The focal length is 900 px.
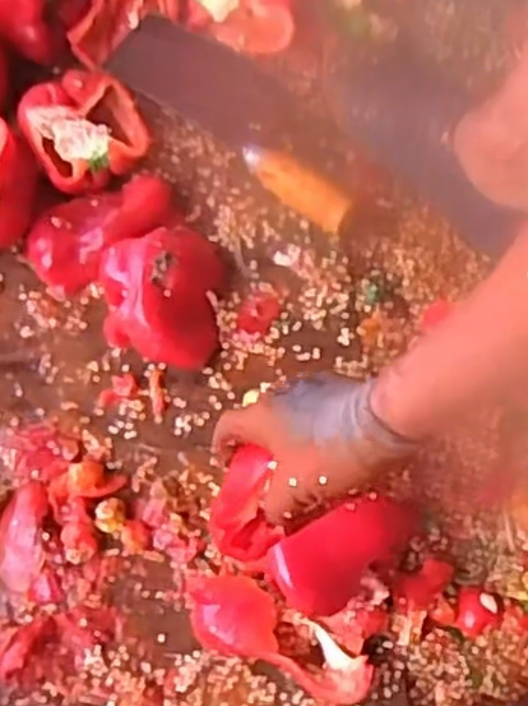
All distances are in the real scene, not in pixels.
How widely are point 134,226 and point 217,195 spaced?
0.245ft

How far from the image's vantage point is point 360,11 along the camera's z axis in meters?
0.752

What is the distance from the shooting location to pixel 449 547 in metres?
0.616

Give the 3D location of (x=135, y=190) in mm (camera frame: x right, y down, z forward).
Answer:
(-95, -120, 707)

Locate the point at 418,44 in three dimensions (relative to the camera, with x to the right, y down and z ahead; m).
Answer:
(0.128, -0.250, 0.767)

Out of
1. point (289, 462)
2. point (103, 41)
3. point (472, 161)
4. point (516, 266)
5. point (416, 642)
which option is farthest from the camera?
point (103, 41)

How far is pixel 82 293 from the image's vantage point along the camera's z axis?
0.705 m

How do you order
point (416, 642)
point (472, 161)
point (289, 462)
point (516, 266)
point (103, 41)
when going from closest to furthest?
1. point (516, 266)
2. point (289, 462)
3. point (416, 642)
4. point (472, 161)
5. point (103, 41)

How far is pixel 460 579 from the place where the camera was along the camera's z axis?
1.984 feet

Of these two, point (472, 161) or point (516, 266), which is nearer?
point (516, 266)

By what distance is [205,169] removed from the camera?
29.14 inches

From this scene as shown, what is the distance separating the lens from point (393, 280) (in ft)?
2.323

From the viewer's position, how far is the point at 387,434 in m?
0.478

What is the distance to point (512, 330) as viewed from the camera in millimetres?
405

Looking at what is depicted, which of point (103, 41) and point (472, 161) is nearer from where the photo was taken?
point (472, 161)

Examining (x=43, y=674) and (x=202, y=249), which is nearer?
(x=43, y=674)

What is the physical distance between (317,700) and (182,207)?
39.2cm

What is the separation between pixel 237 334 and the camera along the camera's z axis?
2.226ft

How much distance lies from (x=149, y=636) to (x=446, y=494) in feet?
0.760

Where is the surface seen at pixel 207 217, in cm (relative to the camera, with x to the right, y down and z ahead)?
(-4.3, -10.4, 72.7)

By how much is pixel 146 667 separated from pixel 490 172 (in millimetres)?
416

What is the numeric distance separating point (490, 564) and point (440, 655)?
0.074m

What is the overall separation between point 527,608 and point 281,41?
484mm
